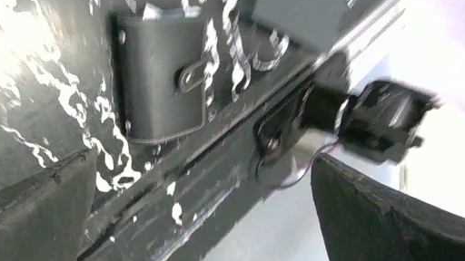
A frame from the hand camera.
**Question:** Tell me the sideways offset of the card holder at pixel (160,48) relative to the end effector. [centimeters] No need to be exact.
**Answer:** 4 cm left.

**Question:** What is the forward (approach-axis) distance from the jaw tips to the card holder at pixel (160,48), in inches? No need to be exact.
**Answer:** 6 in.

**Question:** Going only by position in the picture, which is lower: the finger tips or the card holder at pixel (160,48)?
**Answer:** The finger tips.

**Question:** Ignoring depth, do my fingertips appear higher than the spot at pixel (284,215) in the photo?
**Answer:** Yes.

